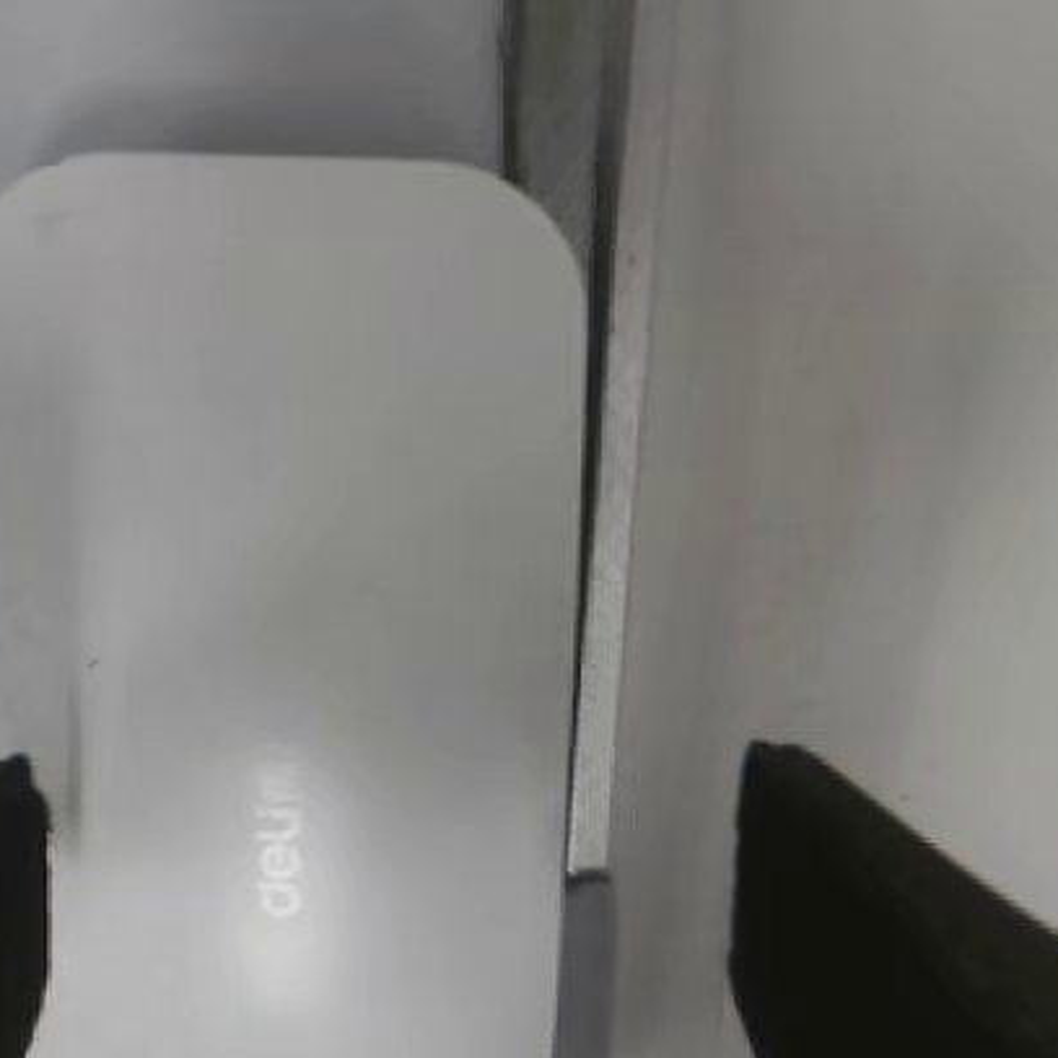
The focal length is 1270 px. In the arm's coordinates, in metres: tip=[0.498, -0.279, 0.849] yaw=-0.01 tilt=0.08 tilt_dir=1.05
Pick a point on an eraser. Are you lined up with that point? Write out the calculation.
Eraser: at (291, 626)
Spot straight below the gripper: (375, 743)
Offset right in the image ≈ -0.008 m
Offset up in the image ≈ 0.014 m
Image right, in the arm's axes = (cos(yaw), sin(yaw)) = (cos(-0.01), sin(-0.01)) = (1.000, -0.010)
Image up, in the arm's axes = (-sin(yaw), cos(yaw)) = (0.010, 1.000)
Move = offset right · image right + offset up · image up = -0.008 · (1.000, -0.010) + 0.014 · (0.010, 1.000) = (-0.008, 0.014) m
Target = tip + move = (0.498, -0.279) + (-0.008, 0.014) = (0.490, -0.265) m
Distance to move = √((-0.008)² + 0.014²) = 0.016 m
Lined up (within 0.02 m)? 0.016 < 0.02, so yes
